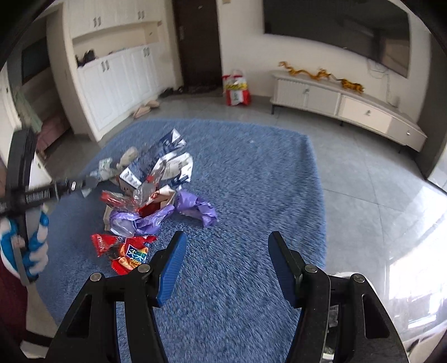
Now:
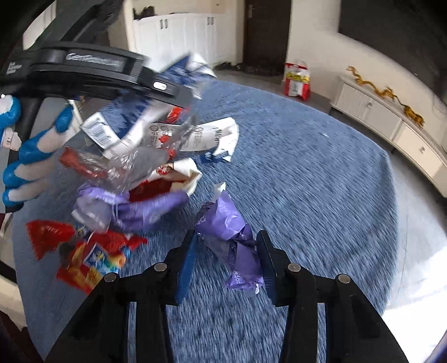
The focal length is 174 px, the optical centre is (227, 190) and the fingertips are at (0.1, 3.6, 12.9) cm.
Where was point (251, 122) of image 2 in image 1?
[198, 149]
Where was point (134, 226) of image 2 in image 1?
[148, 230]
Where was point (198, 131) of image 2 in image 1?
[167, 166]
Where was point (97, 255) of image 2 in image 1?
[131, 250]
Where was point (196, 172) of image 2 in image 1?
[172, 191]
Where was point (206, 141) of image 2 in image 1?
[173, 171]
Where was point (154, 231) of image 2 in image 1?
[158, 232]
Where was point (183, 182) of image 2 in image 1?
[167, 200]
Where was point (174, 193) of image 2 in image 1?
[164, 206]
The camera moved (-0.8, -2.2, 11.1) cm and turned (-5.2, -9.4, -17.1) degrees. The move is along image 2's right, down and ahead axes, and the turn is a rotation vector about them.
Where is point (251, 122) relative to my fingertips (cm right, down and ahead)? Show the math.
In image 1: (198, 149)
Lens distortion: small
Without the rotation = (198, 149) rotated by (5.2, 9.4, 17.1) degrees = (242, 130)
Parallax in x = 242 - 251 = -9 px, too small to triangulate
Estimated depth ≈ 24.6 cm
Right of the camera ≈ 3.7 cm
Down from the camera ≈ -10.3 cm
From the fingertips = (right, down, depth) - fingertips = (3.7, -10.3, 24.6) - (0.1, 3.6, 12.9) = (3.6, -13.9, 11.7) cm
Between the fingers? no
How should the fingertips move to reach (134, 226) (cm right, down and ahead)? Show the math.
In image 1: (148, 230)
Lens distortion: noticeable, but triangulation still works here
Without the rotation = (148, 230) rotated by (5.2, 9.4, 17.1) degrees = (175, 193)
Parallax in x = 175 - 134 = 41 px
Pixels from centre = 175 - 227 = -52 px
Depth = (focal length * move right - pixels from centre * move ahead) / parallax = (174 * (-0.8) - (-52) * 11.1) / 41 = (-139.2 - (-577.2)) / 41 = 438 / 41 = 10.7 cm
Right of the camera ≈ -6.5 cm
Down from the camera ≈ 2.5 cm
From the fingertips = (right, down, depth) - fingertips = (-6.5, 2.5, 10.7) - (0.1, 3.6, 12.9) = (-6.6, -1.1, -2.2) cm
Between the fingers? no
